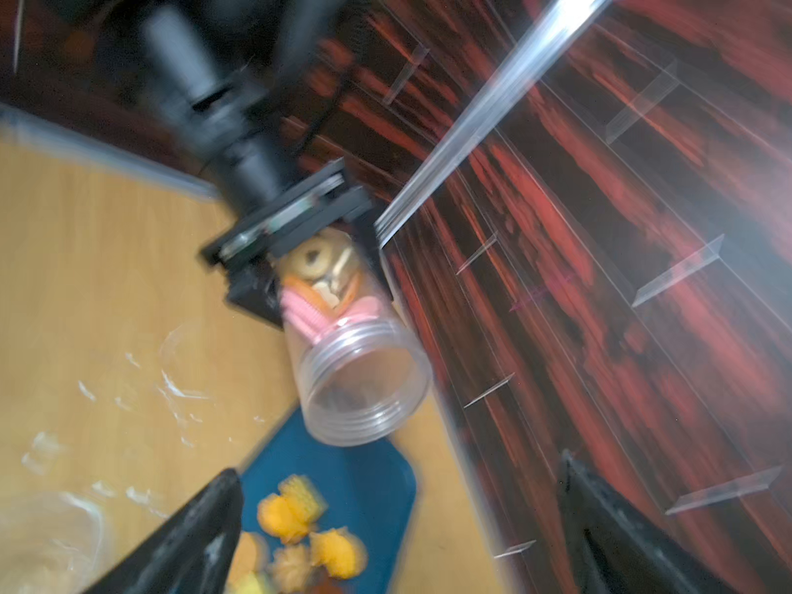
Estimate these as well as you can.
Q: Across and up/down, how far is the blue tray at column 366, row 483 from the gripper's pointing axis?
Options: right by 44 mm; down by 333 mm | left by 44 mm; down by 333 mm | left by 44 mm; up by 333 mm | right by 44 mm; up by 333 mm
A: left by 44 mm; down by 333 mm
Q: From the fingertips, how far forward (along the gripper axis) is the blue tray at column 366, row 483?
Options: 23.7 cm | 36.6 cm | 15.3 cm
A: 23.7 cm
